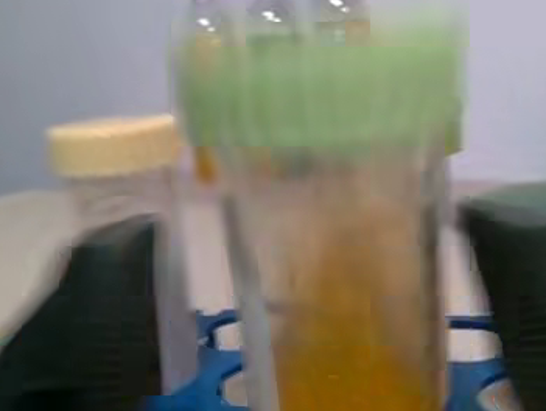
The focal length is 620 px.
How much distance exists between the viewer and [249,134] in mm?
80

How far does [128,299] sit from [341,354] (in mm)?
31

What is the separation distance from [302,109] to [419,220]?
0.024m

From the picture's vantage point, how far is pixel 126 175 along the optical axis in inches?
6.10

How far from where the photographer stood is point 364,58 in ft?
0.246

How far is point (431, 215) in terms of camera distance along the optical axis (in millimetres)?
88

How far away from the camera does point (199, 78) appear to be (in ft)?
0.263

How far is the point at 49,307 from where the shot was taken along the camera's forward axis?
79 mm

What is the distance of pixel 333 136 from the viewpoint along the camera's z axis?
0.077 m

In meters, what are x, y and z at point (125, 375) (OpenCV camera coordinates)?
(-0.018, 0.021, 0.076)

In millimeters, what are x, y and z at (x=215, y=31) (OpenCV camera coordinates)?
(-71, -216, 769)

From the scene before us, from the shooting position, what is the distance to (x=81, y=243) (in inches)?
3.66

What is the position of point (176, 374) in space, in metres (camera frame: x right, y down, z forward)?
(-0.026, 0.046, 0.165)

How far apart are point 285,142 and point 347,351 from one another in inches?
1.26

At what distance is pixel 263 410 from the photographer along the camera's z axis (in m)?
0.097

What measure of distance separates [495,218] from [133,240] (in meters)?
0.058

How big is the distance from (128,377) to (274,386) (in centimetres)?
2.6
